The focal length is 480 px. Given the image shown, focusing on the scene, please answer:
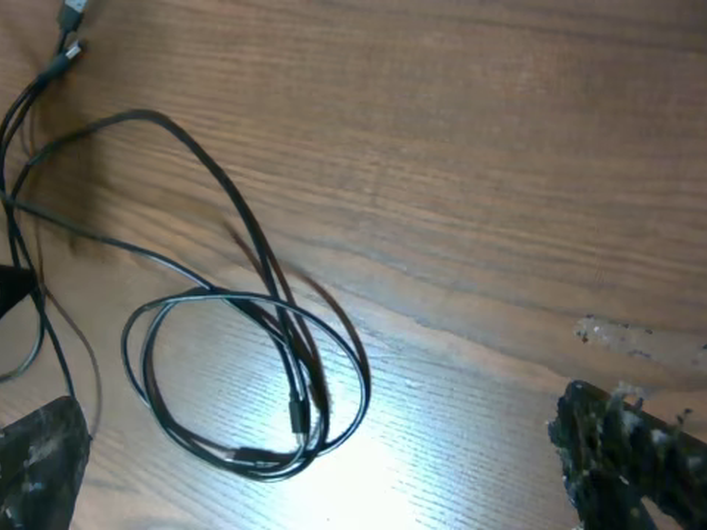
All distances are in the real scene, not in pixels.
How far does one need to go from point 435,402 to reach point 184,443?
192 millimetres

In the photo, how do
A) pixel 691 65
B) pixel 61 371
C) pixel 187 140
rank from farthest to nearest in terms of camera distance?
pixel 61 371, pixel 187 140, pixel 691 65

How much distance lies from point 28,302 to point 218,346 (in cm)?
19.5

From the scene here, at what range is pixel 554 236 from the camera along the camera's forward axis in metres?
0.274

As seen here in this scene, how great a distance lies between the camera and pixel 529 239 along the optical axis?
0.277 m

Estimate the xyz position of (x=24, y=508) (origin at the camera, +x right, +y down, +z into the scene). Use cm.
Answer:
(-5.7, 4.2, 7.7)

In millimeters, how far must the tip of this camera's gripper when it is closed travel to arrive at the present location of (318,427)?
240

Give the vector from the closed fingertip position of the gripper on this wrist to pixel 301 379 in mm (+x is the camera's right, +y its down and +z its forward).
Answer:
(-25, 39, 213)

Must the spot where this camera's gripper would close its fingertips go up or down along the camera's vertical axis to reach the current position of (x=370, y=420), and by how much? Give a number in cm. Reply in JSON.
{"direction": "down", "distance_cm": 6.6}

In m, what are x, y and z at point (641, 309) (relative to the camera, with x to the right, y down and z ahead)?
(0.151, 0.024, 0.265)

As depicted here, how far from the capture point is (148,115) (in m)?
0.340

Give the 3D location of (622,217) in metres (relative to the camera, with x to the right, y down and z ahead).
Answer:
(0.140, -0.025, 0.264)

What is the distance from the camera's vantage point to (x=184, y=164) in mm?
336

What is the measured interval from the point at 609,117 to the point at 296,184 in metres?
0.180

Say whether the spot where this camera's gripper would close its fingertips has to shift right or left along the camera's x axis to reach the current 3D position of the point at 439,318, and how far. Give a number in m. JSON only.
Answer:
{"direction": "right", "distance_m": 0.060}

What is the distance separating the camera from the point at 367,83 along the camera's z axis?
29.6 cm

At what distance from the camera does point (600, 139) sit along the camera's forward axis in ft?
0.867

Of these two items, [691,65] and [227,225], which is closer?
[691,65]

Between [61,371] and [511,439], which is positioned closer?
[511,439]

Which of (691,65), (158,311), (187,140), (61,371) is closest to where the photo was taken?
(691,65)

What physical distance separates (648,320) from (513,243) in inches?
3.06

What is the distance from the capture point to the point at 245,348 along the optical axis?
1.094 ft

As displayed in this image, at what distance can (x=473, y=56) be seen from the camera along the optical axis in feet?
0.911

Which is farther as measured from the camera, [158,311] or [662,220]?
[158,311]

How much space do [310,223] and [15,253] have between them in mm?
275

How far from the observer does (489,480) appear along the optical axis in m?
0.294

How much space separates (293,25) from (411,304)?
7.63 inches
